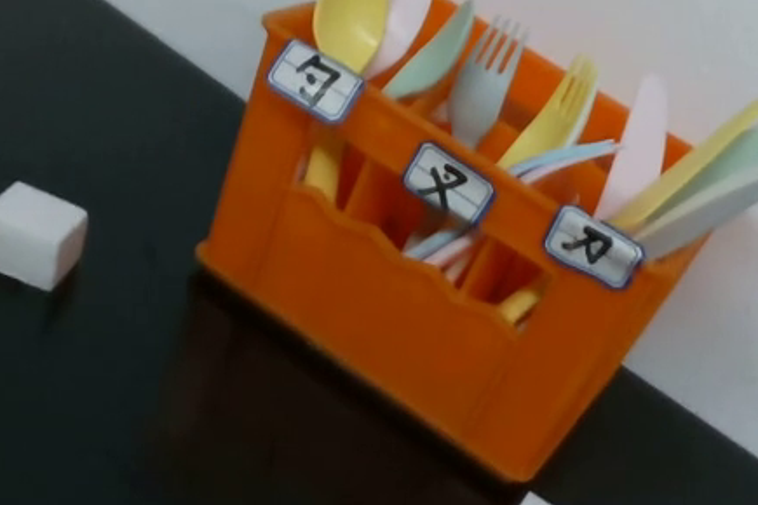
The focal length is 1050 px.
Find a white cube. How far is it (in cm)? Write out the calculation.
Position in the image: (35, 234)
Edges: (14, 277), (49, 195)
Size in the image = √((49 - 14)² + (277 - 195)²) = 89 px
Physical size ≈ 4.0 cm
Distance from the camera = focal length × physical size / size in the image = 1050 × 4.0 / 89 = 47.2 cm
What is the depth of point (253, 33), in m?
0.662
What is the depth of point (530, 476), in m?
0.481
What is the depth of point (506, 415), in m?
0.464
